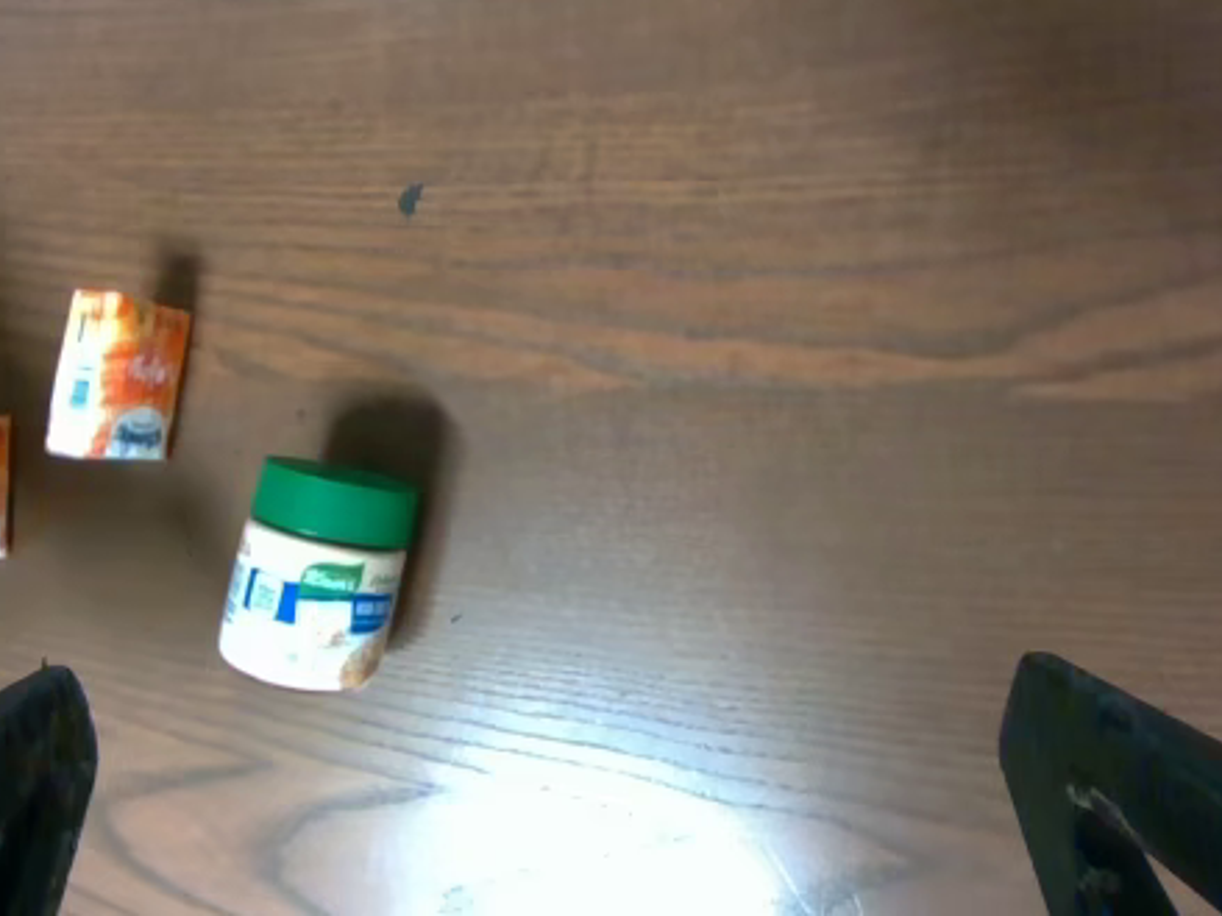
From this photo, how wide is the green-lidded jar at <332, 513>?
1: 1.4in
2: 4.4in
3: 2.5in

3

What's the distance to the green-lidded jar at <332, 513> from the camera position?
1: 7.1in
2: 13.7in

2

